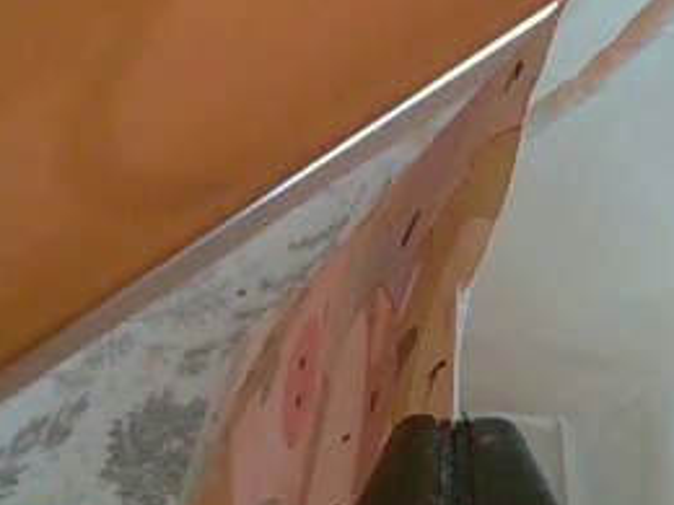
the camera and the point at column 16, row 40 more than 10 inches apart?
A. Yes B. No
A
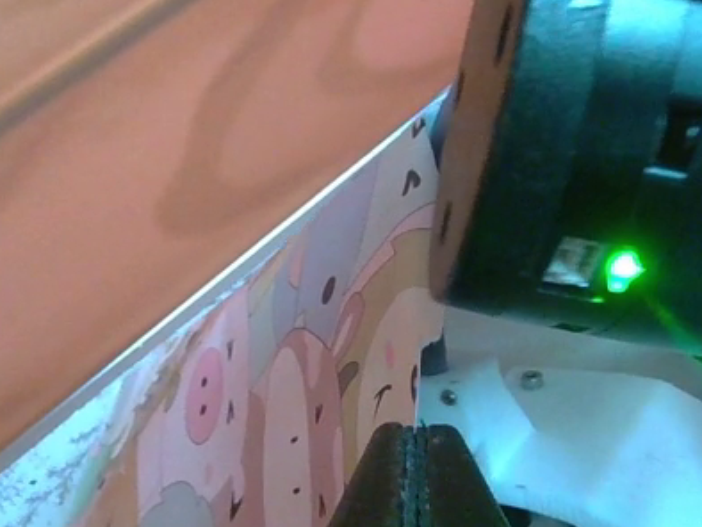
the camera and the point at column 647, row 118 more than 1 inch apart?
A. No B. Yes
B
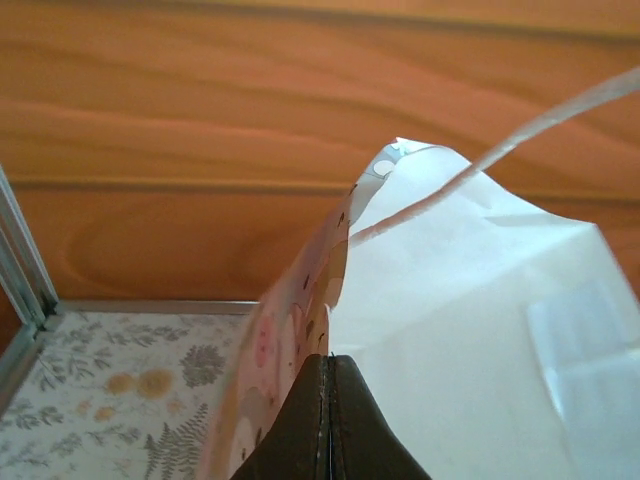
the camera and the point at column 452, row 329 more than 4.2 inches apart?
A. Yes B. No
A
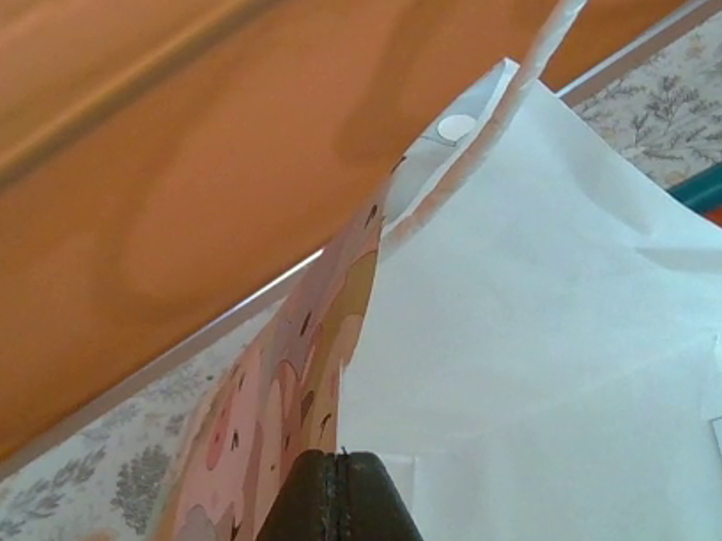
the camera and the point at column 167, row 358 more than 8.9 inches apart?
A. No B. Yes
B
